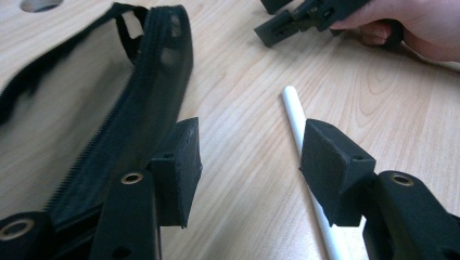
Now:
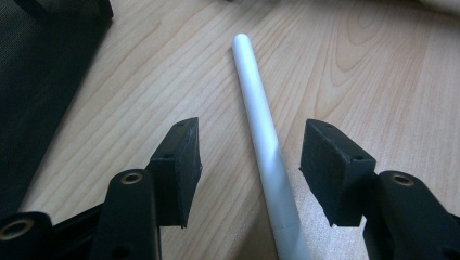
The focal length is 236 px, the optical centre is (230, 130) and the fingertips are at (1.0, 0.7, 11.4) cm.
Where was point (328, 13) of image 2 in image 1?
[352, 68]
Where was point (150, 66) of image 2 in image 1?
[222, 107]
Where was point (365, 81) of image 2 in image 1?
[382, 124]
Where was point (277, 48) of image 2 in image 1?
[314, 95]
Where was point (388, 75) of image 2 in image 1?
[400, 119]
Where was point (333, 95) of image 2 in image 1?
[358, 134]
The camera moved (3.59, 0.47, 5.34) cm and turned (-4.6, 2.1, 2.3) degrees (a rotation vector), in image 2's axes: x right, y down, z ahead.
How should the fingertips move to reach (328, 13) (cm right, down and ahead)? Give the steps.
In image 1: (352, 68)
Lens distortion: small
Without the rotation = (352, 68) rotated by (4.6, -2.1, -2.3) degrees = (341, 44)
Shift in y = 44 - 13 = 31 px
Pixels from centre = 44 - 130 = -86 px
Depth = (focal length · move down - pixels from centre · move ahead) / shift = (236 · 0.47 - (-86) · 5.34) / 31 = (110.92 - (-459.24)) / 31 = 570.16 / 31 = 18.4 cm
Right of the camera = (x - centre x) · depth / focal length = (328 - 230) · 18.4 / 236 = 7.6 cm
Down from the camera = (y - centre y) · depth / focal length = (13 - 130) · 18.4 / 236 = -9.1 cm
Offset = (right, down, depth) - fingertips = (7.6, -9.1, 18.4) - (1.0, 0.7, 11.4) = (6.6, -9.8, 7.0) cm
Between the fingers? no
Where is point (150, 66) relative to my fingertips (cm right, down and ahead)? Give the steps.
In image 1: (222, 107)
Lens distortion: small
Without the rotation = (222, 107) rotated by (4.6, -2.1, -2.3) degrees = (212, 88)
Shift in x = 212 - 150 = 62 px
Pixels from centre = 212 - 230 = -18 px
Depth = (focal length · move right - pixels from centre · move ahead) / shift = (236 · 3.59 - (-18) · 5.34) / 62 = (847.24 - (-96.12)) / 62 = 943.36 / 62 = 15.2 cm
Right of the camera = (x - centre x) · depth / focal length = (150 - 230) · 15.2 / 236 = -5.2 cm
Down from the camera = (y - centre y) · depth / focal length = (66 - 130) · 15.2 / 236 = -4.1 cm
Offset = (right, down, depth) - fingertips = (-5.2, -4.1, 15.2) - (1.0, 0.7, 11.4) = (-6.2, -4.8, 3.8) cm
Between the fingers? no
